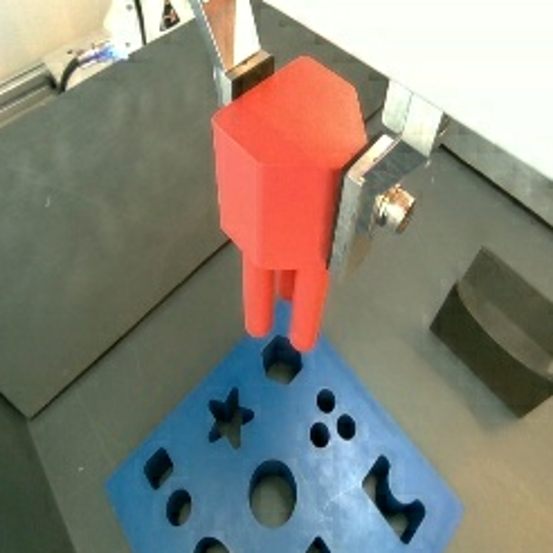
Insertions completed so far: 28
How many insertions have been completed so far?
So far, 28 insertions have been completed.
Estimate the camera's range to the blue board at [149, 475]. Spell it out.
Thirty-two centimetres.
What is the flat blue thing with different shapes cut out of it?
A shape-sorting board
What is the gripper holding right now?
A red block with three pegs
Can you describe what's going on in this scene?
A gripper with metal jaws is holding a red piece with round pegs pointing down. Below it is a blue board with cutouts such as a star, circles and a hexagon, resting on a dark grey surface. A dark block with a curved side sits off to the right.
